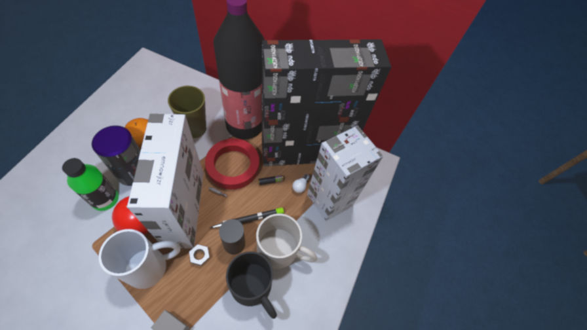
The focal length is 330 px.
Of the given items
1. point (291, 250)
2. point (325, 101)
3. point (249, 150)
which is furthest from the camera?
point (249, 150)

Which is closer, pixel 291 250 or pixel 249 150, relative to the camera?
pixel 291 250

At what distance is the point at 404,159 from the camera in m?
1.728

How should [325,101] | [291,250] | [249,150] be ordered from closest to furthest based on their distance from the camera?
[325,101] → [291,250] → [249,150]

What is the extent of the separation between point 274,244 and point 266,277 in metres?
0.063

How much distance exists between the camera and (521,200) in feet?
5.468

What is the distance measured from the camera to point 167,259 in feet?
1.911

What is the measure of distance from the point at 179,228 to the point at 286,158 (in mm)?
268

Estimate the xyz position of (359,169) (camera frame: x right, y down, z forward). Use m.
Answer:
(0.102, 0.007, 0.510)

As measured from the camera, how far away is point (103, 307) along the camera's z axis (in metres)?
0.560

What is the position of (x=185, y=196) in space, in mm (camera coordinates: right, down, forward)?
(-176, 51, 540)

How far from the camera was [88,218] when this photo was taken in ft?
2.075

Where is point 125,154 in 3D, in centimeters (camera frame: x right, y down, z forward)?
(-29.5, -1.9, 58.4)

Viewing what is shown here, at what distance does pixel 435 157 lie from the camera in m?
1.751

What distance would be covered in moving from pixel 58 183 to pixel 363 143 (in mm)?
596

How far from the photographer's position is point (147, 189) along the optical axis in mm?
459

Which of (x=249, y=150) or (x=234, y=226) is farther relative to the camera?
(x=249, y=150)

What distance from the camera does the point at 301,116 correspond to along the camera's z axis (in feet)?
1.901

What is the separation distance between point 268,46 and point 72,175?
0.378 metres

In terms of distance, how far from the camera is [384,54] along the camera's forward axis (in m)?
0.511

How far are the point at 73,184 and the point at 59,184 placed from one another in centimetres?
14.2

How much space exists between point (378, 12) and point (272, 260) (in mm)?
597

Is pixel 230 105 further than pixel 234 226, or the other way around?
pixel 230 105
